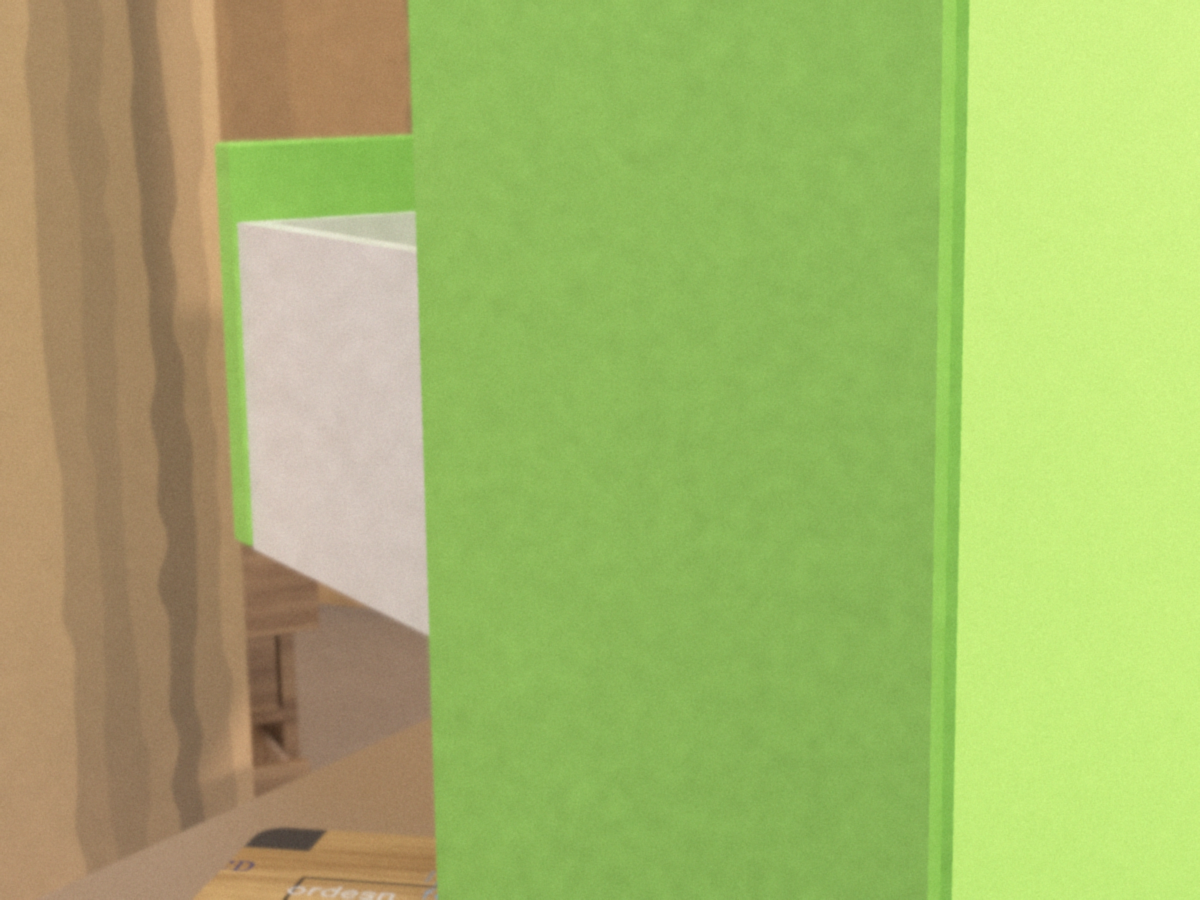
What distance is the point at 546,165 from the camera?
0.501 m

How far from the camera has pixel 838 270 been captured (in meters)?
0.410

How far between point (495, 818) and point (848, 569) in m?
0.183

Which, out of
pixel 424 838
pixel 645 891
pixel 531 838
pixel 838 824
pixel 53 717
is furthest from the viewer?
pixel 53 717

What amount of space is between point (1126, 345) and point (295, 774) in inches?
69.22

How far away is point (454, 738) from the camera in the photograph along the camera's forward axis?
580 millimetres

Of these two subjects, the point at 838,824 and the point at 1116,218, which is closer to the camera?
the point at 1116,218

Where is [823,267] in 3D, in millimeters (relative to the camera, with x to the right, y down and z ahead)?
(45, -37, 414)

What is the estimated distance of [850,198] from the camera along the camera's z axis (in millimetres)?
404

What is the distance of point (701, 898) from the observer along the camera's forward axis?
481 mm

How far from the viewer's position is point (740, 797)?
1.515ft

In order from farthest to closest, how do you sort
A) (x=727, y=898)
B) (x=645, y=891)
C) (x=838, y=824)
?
1. (x=645, y=891)
2. (x=727, y=898)
3. (x=838, y=824)

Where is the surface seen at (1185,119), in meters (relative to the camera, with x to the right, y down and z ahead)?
(0.117, -0.066, 0.409)

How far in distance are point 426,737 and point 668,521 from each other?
1.823ft

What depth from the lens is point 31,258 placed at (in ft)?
3.329

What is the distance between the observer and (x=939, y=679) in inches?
15.83

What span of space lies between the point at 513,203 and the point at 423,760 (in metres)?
0.507

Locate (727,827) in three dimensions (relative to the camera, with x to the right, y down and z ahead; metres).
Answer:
(0.029, 0.086, 0.468)

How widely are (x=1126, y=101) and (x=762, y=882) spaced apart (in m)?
0.188

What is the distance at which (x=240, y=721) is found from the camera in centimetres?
117.7

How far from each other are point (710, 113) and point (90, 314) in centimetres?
67.4

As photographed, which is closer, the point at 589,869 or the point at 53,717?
the point at 589,869
